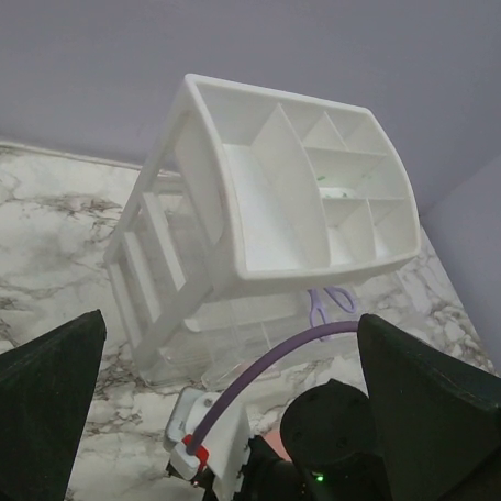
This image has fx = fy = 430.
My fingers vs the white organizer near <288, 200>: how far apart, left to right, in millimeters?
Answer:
42 millimeters to the right
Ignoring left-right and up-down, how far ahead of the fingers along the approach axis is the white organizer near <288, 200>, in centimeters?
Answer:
21.9 centimeters
